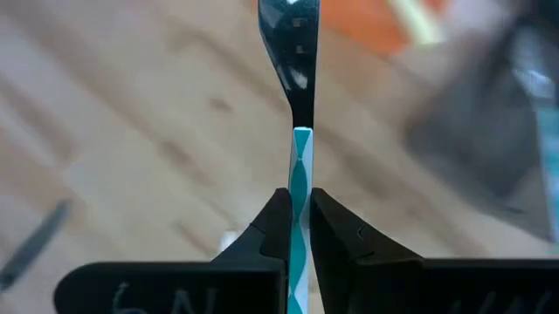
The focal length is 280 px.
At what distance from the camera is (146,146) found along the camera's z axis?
0.295 meters

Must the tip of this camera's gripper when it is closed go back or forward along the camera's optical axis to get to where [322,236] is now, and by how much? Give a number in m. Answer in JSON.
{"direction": "back", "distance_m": 0.028}

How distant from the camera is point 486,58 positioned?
0.280m

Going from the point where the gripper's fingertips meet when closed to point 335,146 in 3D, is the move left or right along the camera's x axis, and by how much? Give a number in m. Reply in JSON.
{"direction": "right", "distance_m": 0.050}

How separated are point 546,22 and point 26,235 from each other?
0.573 metres

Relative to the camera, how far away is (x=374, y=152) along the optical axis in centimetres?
28.5

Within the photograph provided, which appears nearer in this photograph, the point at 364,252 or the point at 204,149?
the point at 364,252

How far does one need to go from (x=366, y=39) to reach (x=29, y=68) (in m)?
0.355

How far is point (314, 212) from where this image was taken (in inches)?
3.50

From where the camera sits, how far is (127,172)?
295 millimetres

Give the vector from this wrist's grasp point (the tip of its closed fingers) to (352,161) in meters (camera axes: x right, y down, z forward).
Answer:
(0.066, -0.012, 0.177)

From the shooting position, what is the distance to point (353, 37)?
0.286 metres

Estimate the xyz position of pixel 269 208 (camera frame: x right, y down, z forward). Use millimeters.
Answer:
(-2, 16, 86)

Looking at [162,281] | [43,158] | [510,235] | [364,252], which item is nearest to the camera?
[162,281]

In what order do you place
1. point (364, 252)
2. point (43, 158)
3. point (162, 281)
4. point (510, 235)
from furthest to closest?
point (43, 158) > point (510, 235) > point (364, 252) > point (162, 281)

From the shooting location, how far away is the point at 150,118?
295 mm

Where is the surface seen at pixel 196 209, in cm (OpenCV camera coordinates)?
(-8.3, 5.6, 29.2)

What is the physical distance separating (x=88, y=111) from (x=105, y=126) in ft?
0.080

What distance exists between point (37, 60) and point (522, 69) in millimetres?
502

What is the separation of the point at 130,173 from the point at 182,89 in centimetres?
10.3

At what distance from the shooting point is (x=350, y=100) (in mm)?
286

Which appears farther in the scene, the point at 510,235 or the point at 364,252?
the point at 510,235

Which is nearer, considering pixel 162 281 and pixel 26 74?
pixel 162 281

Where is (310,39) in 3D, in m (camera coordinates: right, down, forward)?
(0.012, -0.039, 0.096)

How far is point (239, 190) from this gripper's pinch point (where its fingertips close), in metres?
0.188

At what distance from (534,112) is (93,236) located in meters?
0.465

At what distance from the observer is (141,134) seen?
295 millimetres
